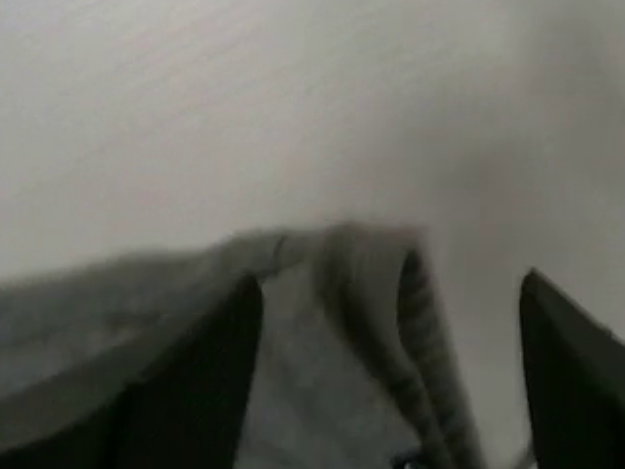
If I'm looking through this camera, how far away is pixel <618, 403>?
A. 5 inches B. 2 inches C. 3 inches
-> C
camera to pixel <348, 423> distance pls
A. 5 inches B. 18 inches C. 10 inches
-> C
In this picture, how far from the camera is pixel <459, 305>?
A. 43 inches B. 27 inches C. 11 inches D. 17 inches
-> C
